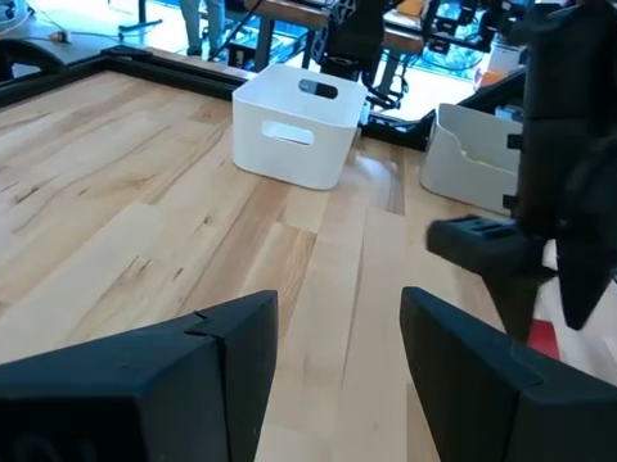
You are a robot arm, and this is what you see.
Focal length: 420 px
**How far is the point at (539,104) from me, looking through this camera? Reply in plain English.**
Around 0.248 m.

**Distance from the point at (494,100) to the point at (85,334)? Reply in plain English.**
It's about 0.623 m.

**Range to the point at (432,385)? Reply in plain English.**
The point at (432,385) sits about 0.085 m away.

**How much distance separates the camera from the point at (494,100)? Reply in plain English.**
Roughly 0.634 m.

